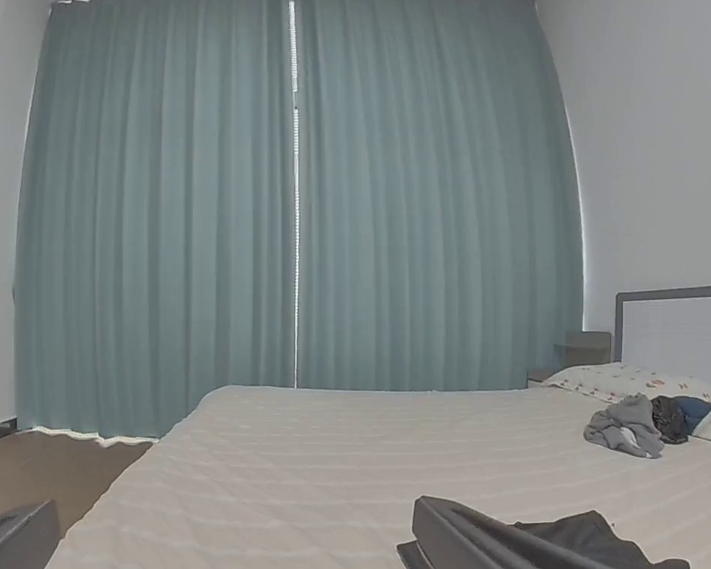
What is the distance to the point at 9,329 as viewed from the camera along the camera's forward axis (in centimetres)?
160.6

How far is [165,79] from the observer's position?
193.1 cm

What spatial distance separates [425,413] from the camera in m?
1.283

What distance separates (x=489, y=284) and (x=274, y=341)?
1.179 meters

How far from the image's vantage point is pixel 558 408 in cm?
138.0

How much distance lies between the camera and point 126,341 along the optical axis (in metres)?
1.750

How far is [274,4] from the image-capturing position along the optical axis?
2079 mm

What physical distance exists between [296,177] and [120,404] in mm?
1520

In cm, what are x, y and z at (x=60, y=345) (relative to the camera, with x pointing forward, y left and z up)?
(169.5, 157.2, -31.7)

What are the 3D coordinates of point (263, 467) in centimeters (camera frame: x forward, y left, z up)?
(69.8, 16.6, -35.6)

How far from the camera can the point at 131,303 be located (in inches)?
69.71

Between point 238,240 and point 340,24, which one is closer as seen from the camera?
point 238,240

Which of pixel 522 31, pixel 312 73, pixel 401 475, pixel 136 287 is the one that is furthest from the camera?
pixel 522 31

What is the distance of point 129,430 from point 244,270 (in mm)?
1058

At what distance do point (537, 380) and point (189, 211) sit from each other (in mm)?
2085

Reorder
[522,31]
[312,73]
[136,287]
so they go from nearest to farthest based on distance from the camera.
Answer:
[136,287], [312,73], [522,31]

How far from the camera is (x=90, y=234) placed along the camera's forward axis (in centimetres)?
178.0

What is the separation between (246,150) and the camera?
1.963 metres

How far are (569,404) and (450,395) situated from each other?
0.470 meters

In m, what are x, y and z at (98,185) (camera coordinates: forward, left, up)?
(1.813, 1.372, 0.581)

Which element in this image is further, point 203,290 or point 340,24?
point 340,24

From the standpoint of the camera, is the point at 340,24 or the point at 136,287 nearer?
the point at 136,287

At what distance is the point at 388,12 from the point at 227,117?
121.1 centimetres
